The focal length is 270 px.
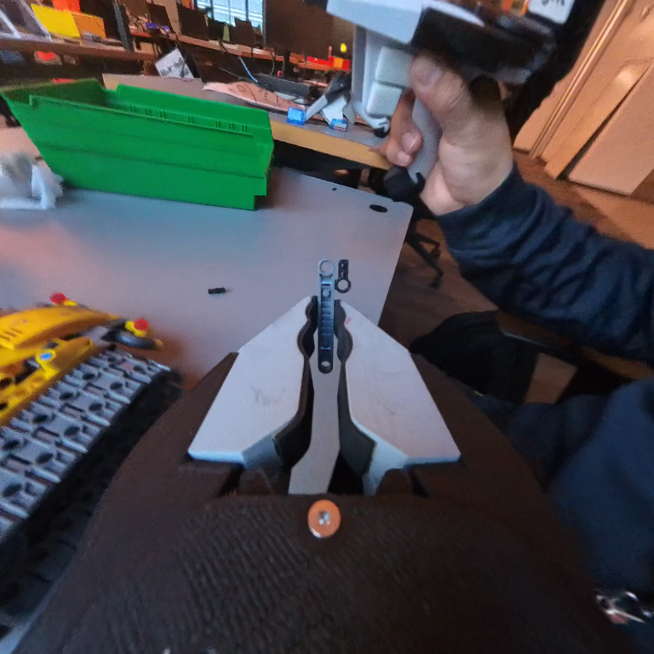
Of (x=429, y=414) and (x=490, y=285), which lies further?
(x=490, y=285)

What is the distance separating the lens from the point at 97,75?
152.7cm

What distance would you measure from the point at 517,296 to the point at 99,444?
1.167 ft

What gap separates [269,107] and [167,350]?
2.205 ft

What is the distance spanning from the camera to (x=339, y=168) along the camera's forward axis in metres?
0.592

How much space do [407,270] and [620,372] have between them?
145.5 centimetres

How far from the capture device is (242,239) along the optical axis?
1.180ft

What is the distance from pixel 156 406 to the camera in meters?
0.172

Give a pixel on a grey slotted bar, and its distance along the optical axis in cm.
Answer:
[325, 318], 13.1 cm

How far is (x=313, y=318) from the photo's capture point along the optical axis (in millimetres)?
125

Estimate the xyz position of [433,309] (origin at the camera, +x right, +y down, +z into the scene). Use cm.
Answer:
(57.1, -9.6, 147.6)

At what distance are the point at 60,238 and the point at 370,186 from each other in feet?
1.954

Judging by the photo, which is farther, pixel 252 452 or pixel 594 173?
pixel 594 173

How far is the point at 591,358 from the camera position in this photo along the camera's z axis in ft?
1.124

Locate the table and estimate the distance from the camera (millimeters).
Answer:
(177, 247), 320 millimeters

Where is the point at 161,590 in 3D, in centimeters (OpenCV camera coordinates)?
(-2.5, 4.0, 4.2)

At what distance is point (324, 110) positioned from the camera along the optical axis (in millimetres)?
567

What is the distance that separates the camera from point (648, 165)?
379.6cm

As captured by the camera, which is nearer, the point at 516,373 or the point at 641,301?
the point at 641,301
